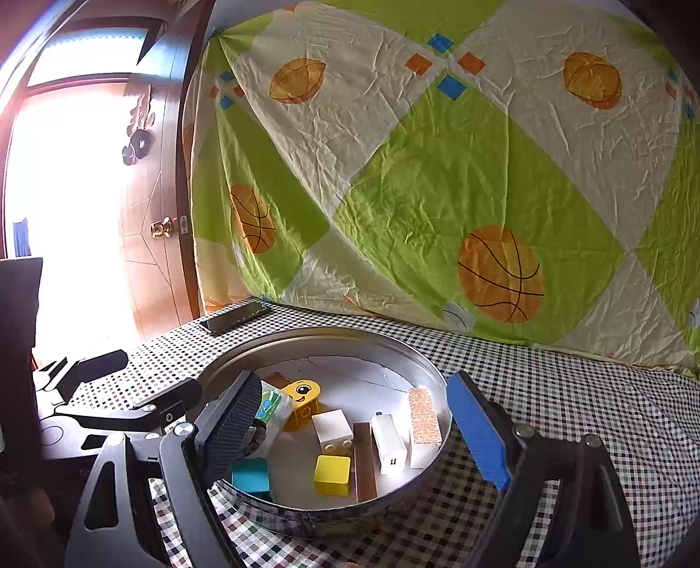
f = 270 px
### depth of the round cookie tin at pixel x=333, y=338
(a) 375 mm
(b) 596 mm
(a) 375 mm

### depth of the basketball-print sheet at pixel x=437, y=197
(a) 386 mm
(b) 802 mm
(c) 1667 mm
(a) 386 mm

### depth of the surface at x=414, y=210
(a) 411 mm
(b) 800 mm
(a) 411 mm

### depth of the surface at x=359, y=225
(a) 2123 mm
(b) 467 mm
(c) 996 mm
(b) 467 mm

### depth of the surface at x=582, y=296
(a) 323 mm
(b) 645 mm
(a) 323 mm

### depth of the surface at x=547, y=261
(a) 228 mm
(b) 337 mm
(b) 337 mm

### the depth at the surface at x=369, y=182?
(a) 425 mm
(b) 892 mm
(a) 425 mm

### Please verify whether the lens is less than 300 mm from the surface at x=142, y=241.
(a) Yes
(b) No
(b) No

